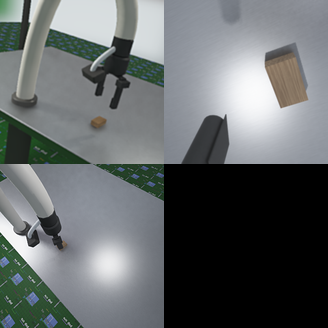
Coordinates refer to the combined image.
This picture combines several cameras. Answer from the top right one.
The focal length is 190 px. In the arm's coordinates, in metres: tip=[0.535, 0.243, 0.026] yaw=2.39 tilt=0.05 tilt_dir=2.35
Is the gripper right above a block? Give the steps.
Block: pixel (286, 80)
Going straight down, the gripper lands at: (275, 78)
Offset right in the picture ~ 0.011 m
Offset up in the picture ~ -0.002 m
Picture right, in the arm's axes = (cos(yaw), sin(yaw)) = (cos(2.39), sin(2.39)) = (-0.731, 0.683)
Picture up, in the arm's axes = (-sin(yaw), cos(yaw)) = (-0.683, -0.731)
Move = offset right * picture right + offset up * picture up = 0.011 * (-0.731, 0.683) + (-0.002) * (-0.683, -0.731) = (-0.007, 0.009) m
Goal = tip + move = (0.535, 0.243) + (-0.007, 0.009) = (0.528, 0.252) m
Distance to move = sqrt((-0.007)**2 + 0.009**2) = 0.011 m
Lined up (within 0.02 m)? 0.011 < 0.02, so yes
